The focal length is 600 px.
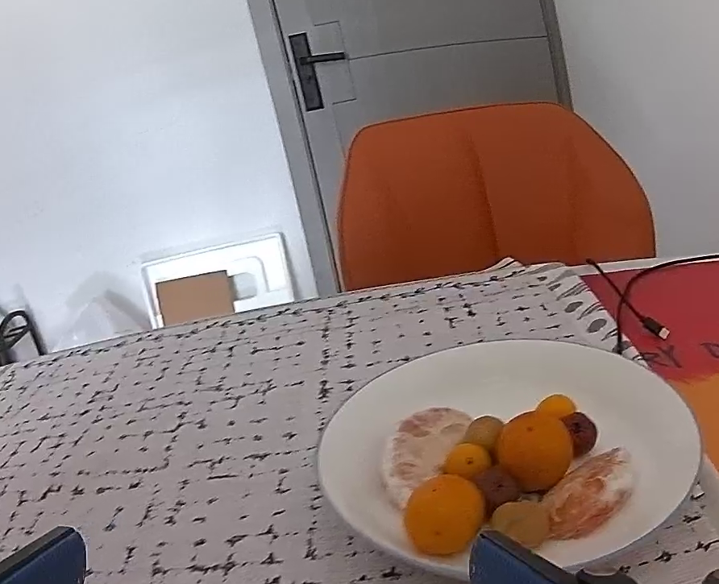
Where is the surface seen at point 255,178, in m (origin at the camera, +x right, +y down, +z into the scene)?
(-0.308, -0.352, 1.807)

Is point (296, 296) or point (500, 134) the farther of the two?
point (296, 296)

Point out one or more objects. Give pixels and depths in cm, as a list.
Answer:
- white bowl (652, 414): 30.8 cm
- patterned tablecloth (176, 438): 41.6 cm

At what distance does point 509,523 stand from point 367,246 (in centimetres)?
58.7

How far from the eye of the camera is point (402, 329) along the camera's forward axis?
524 mm

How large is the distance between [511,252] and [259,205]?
1.095m

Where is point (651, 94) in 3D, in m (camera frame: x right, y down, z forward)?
(0.676, -0.471, 1.220)

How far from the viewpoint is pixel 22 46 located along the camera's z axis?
1614 mm

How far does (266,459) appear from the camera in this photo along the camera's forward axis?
1.243 feet

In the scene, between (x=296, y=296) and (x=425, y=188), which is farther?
(x=296, y=296)

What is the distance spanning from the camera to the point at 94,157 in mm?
1758

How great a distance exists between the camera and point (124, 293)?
1.906 metres

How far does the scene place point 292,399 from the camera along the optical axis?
0.442 m

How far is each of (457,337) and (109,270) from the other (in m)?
1.656

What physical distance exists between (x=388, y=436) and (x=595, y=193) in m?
0.650

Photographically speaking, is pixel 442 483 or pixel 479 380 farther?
pixel 479 380

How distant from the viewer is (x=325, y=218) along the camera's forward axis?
1.843 metres

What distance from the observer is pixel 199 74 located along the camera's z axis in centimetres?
169.4
